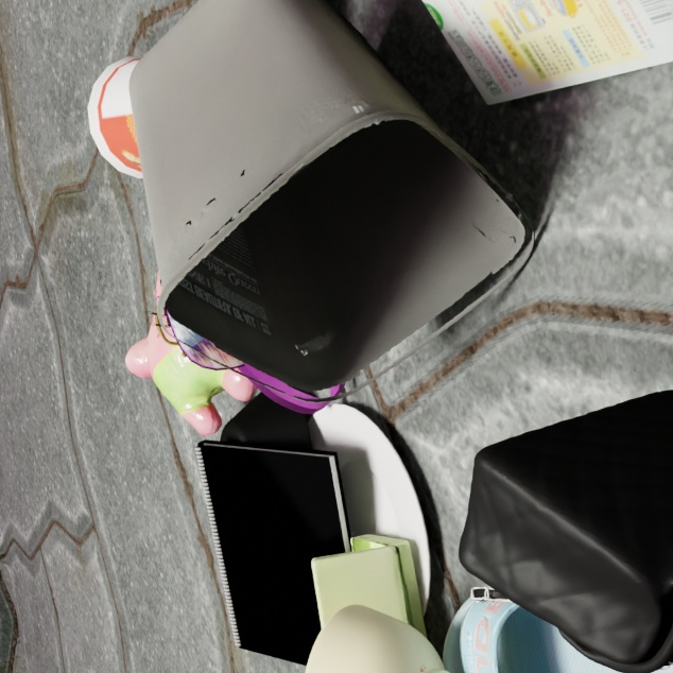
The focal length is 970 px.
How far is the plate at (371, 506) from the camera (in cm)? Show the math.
Edge pixels: (359, 408), (426, 609)
Physical span ~ 18.2 cm
Span in pixels = sqrt((426 - 359)**2 + (609 - 408)**2) = 212 px
Distance = focal length * physical span / span in pixels = 970 * 18.2 / 212 = 83.3 cm
